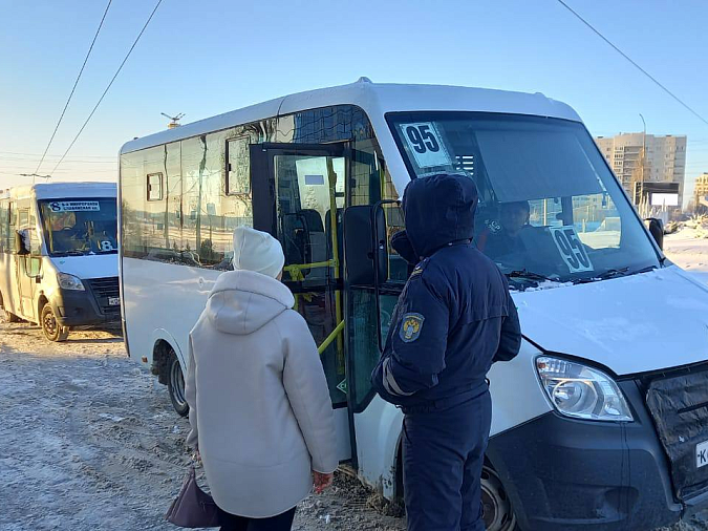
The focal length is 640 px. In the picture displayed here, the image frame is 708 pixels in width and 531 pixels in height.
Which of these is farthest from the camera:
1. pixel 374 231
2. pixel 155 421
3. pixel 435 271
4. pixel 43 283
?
pixel 43 283

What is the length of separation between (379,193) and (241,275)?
129 cm

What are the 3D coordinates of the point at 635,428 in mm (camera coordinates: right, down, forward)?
(1266, 734, 2814)

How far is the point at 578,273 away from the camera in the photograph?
11.8ft

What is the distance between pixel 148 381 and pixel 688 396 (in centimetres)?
662

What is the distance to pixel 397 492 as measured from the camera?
11.6 ft

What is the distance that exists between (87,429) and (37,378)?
2.63m

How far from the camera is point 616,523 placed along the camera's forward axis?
112 inches

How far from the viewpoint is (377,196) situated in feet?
12.1

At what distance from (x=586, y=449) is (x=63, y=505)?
3702mm

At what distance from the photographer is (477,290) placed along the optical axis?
8.40ft

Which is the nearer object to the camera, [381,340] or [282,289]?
[282,289]

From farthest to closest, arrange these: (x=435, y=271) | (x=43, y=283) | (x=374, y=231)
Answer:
(x=43, y=283), (x=374, y=231), (x=435, y=271)

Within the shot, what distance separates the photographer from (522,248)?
11.8 ft

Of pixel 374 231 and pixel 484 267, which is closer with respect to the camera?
pixel 484 267

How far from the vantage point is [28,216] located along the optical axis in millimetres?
12033

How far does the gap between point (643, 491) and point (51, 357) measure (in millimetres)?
9210

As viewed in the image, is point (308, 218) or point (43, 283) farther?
point (43, 283)

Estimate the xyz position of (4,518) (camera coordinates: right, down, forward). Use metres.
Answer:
(-2.34, 1.70, 4.48)

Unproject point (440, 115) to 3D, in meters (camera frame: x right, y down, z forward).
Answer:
(0.52, -0.90, 3.83)

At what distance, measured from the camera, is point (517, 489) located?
293 centimetres

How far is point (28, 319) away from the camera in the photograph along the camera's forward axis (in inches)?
487

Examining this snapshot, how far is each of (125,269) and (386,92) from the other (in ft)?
15.0
